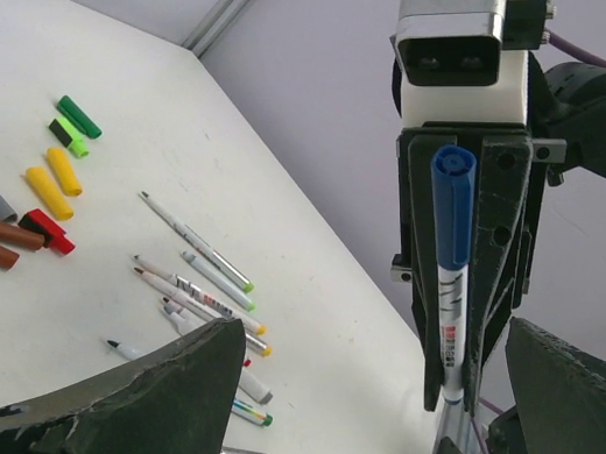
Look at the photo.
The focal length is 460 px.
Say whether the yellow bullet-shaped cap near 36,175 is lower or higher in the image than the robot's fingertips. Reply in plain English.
The yellow bullet-shaped cap near 36,175 is higher in the image.
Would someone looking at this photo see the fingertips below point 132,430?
No.
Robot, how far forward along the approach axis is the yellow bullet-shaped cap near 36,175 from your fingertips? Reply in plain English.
Looking down the gripper's axis, the fingertips are behind the yellow bullet-shaped cap near 36,175 by 179mm.
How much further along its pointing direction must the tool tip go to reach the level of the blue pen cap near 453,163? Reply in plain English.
Along the gripper's pointing direction, the blue pen cap near 453,163 lies ahead of the fingertips by 23mm.
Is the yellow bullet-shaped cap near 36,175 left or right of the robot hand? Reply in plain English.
From the hand's current position, the yellow bullet-shaped cap near 36,175 is to the left.
